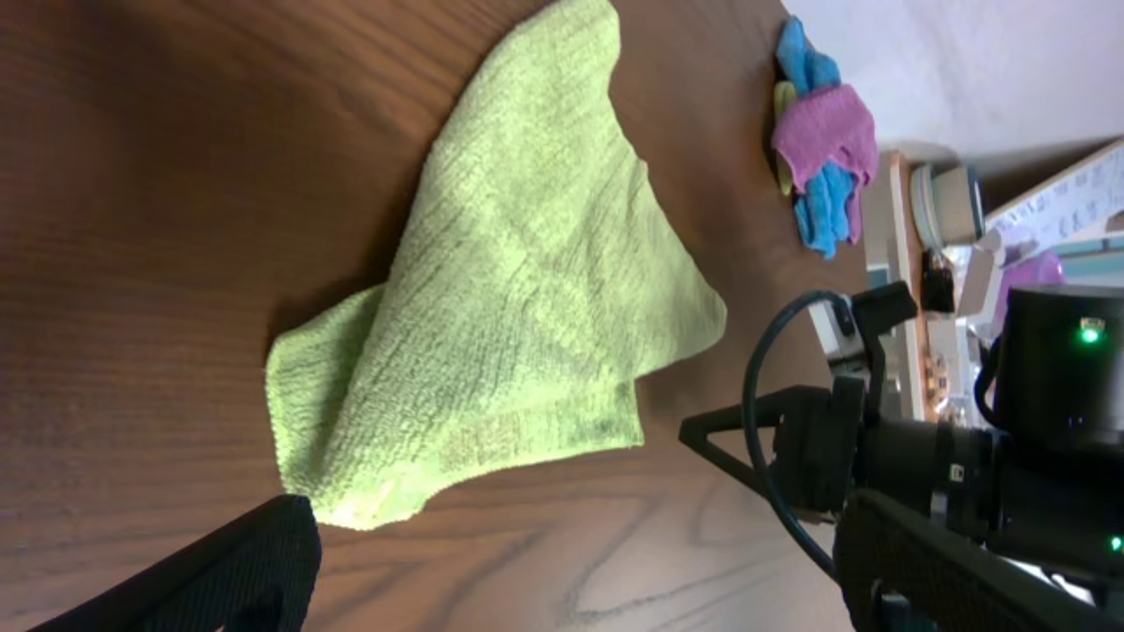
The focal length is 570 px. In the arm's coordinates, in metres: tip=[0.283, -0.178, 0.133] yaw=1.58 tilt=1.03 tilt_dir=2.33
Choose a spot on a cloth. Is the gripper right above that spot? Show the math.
Cloth: pixel (453, 378)
Going straight down, the gripper lands at: (222, 464)
Offset right in the image ≈ 0.069 m
Offset up in the image ≈ 0.031 m
Image right, in the arm's axes = (cos(yaw), sin(yaw)) = (cos(1.58), sin(1.58)) = (-0.009, 1.000)
Image up, in the arm's axes = (-sin(yaw), cos(yaw)) = (-1.000, -0.009)
Move = offset right × image right + offset up × image up = 0.069 × (-0.009, 1.000) + 0.031 × (-1.000, -0.009) = (-0.032, 0.069) m
New position = tip + move = (0.283, -0.178) + (-0.032, 0.069) = (0.251, -0.109) m
Length of the move = √((-0.032)² + 0.069²) = 0.076 m
Lined up (within 0.02 m)? 0.076 ≥ 0.02, so no
